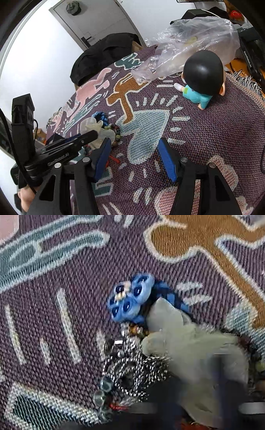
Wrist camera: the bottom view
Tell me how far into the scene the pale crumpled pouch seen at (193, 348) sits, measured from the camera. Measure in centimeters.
It's 13.0 cm away.
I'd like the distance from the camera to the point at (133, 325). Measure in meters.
I'd estimate 0.159 m.
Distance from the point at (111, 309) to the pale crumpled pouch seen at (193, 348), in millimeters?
About 67 mm, straight-line.
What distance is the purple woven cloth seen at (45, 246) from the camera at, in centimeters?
The depth is 21.1 cm.
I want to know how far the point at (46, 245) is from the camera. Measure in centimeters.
Its depth is about 21.1 cm.
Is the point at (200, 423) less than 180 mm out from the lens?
yep
